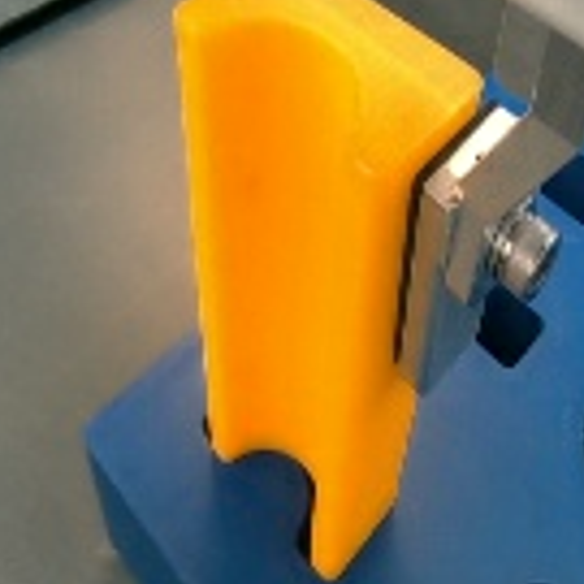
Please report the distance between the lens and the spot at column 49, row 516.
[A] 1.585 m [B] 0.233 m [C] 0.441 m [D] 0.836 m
B

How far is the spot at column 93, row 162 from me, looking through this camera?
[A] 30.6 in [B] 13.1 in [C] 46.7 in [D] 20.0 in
B

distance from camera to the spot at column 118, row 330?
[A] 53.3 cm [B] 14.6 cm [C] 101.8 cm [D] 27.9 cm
D

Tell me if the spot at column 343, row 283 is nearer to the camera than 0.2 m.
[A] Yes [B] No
A

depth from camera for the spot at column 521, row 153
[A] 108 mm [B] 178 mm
A

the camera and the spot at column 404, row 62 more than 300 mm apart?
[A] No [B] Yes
A

